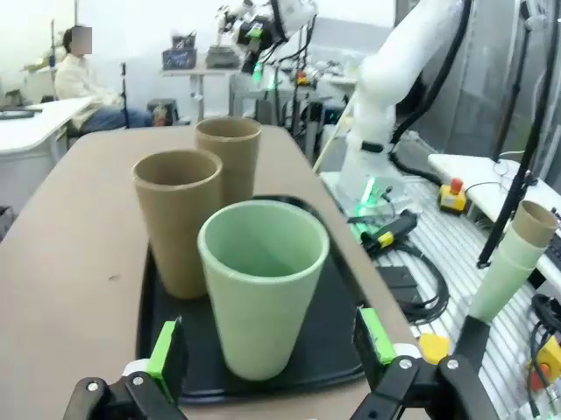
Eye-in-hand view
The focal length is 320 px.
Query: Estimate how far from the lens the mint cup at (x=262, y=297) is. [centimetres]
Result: 19.0
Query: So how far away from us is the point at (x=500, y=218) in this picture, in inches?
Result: 19.7
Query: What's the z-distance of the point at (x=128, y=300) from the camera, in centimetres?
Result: 34.8
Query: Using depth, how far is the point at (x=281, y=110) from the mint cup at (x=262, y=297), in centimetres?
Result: 207.3
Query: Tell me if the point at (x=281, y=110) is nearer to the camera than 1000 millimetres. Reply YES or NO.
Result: NO
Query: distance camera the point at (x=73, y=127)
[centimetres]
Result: 213.9
